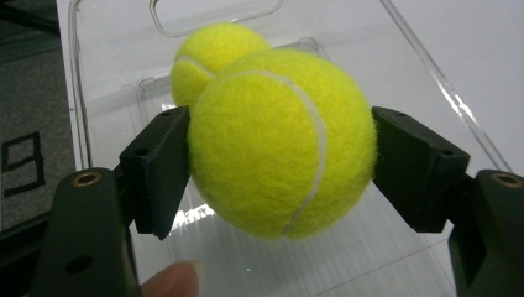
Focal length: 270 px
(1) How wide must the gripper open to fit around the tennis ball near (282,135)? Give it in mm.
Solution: Best guess: 68 mm.
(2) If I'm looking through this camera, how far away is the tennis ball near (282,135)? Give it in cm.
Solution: I'd estimate 8.0 cm.
